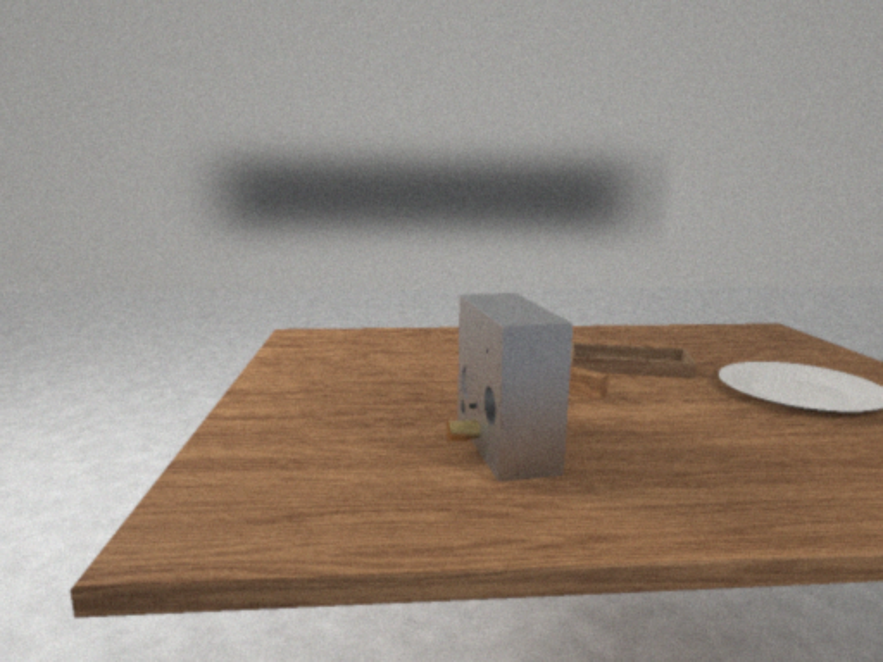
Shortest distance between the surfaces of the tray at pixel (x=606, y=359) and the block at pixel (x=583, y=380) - 0.091 metres
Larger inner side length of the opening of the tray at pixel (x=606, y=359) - 0.195 metres
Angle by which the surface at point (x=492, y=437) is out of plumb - 0 degrees
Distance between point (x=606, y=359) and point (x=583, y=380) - 0.135 metres
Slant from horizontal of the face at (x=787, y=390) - 1 degree
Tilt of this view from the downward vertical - 76 degrees
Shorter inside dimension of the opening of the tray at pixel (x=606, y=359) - 0.091 metres
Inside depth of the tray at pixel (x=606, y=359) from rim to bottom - 0.021 metres
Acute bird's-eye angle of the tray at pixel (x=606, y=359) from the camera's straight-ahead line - 79 degrees
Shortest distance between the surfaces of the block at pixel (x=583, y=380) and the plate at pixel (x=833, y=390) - 0.189 metres
